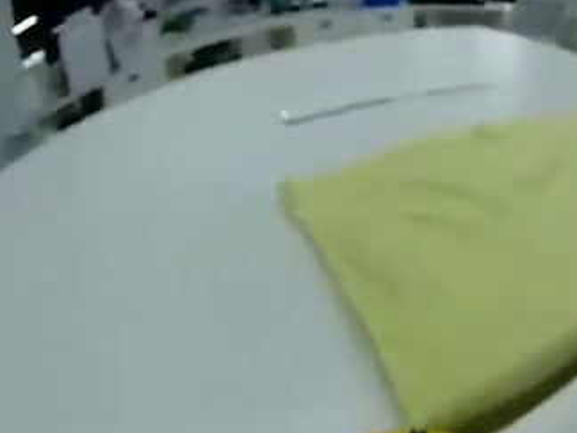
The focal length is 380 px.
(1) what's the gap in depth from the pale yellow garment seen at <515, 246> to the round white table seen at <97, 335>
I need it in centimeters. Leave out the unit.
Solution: 3.9
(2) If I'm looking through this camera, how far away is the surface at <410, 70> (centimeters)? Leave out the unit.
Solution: 54.4
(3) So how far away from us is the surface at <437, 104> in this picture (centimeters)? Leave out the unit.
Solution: 39.6
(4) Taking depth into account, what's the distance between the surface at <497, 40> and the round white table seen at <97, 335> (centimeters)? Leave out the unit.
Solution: 98.3
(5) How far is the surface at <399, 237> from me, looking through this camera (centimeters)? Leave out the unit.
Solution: 19.8
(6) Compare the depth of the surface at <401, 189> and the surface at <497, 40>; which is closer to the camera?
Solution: surface at <401, 189>
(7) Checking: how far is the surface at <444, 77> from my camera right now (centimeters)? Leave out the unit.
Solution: 49.2
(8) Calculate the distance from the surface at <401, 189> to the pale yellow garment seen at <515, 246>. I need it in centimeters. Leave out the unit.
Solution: 9.2
